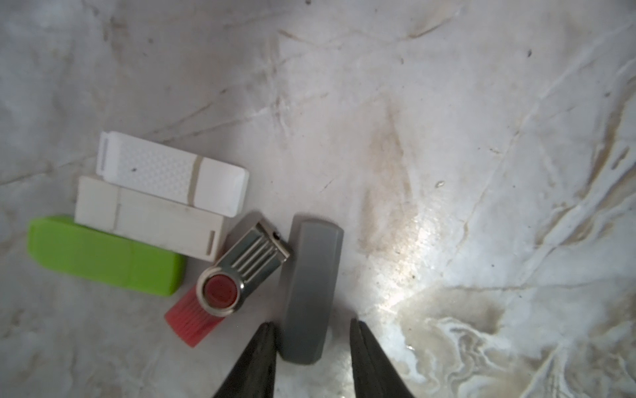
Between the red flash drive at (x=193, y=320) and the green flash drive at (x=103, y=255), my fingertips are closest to the red flash drive.
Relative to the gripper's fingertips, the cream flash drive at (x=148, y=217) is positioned 0.058 m to the left, 0.050 m up and 0.004 m forward.
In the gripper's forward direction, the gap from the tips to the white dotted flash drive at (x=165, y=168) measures 0.010 m.
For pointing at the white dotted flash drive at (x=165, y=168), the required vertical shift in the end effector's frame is up.
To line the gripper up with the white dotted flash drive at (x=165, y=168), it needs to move 0.051 m to the left.
